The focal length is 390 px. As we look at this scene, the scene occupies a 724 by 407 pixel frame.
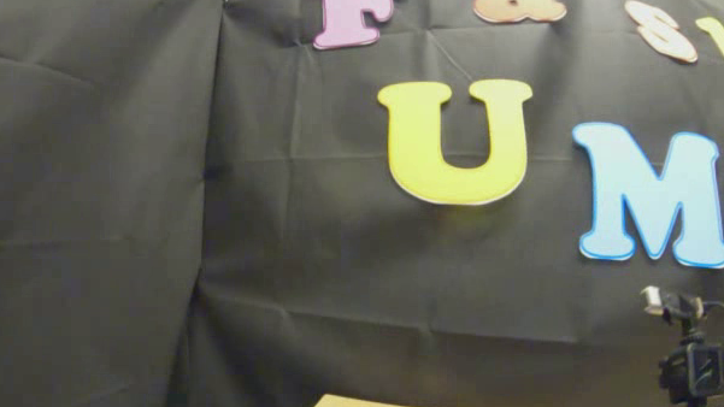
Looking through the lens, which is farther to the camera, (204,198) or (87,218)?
(204,198)

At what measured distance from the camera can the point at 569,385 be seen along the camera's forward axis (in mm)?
640

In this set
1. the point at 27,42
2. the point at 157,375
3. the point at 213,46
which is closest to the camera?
the point at 27,42

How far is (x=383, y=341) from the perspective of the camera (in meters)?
0.789

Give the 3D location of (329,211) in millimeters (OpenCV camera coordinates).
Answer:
(-77, 21, 917)

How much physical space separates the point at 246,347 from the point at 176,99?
32.93 inches

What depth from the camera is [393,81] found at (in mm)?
976

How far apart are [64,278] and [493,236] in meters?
0.899

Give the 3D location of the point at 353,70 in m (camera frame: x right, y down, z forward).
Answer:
(-0.007, -0.425, 1.026)

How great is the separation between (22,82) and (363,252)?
2.916 ft

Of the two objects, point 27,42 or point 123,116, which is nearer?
point 27,42

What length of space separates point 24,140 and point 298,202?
0.667m

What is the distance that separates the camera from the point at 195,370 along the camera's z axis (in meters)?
0.907

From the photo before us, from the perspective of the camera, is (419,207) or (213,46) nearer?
(419,207)

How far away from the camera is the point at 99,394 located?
59.1 centimetres

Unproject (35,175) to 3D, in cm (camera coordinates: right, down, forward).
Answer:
(-64.0, -10.5, 57.4)

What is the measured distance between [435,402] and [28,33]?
4.351ft

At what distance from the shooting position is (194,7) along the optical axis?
3.782 feet

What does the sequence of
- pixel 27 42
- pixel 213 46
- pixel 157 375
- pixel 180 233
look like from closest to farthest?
pixel 27 42 < pixel 157 375 < pixel 180 233 < pixel 213 46

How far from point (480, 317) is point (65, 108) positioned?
1.040 metres

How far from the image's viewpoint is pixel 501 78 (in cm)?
88.2

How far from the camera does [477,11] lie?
0.970m

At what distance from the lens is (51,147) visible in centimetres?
61.7
